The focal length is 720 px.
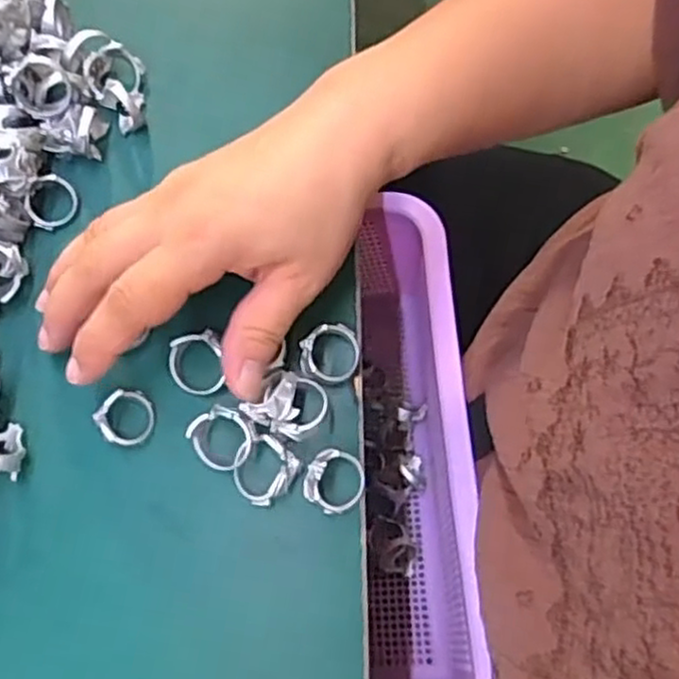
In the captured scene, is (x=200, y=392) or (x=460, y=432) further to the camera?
(x=460, y=432)

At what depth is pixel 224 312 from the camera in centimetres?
30.2

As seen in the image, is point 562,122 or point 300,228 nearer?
point 300,228

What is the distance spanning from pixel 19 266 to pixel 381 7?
1.071 meters

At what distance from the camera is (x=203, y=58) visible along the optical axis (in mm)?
352

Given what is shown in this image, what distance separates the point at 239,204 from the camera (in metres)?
0.256

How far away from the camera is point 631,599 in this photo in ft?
0.639

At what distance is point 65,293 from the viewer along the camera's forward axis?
27.5 centimetres

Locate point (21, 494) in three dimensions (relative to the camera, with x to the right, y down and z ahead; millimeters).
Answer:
(-128, 62, 289)

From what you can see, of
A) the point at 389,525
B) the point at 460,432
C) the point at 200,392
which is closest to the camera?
the point at 200,392

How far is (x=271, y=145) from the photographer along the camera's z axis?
26.8 centimetres

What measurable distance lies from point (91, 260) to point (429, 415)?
23.5 cm

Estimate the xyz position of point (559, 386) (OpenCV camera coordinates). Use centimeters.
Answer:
(7.8, 1.7, 25.4)

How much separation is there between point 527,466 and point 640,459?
0.189 feet

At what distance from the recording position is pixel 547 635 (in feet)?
0.757

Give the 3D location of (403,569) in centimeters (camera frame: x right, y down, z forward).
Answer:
(3.7, 13.3, 41.4)

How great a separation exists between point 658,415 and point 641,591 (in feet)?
0.156

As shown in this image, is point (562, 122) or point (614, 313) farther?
point (562, 122)

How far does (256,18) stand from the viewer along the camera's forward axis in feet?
1.171

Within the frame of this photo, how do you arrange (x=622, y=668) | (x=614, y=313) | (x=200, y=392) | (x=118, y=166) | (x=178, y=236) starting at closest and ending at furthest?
(x=622, y=668) < (x=614, y=313) < (x=178, y=236) < (x=200, y=392) < (x=118, y=166)

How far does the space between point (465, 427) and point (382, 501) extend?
83 mm

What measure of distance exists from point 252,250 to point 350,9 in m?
0.167

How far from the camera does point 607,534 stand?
0.207 m
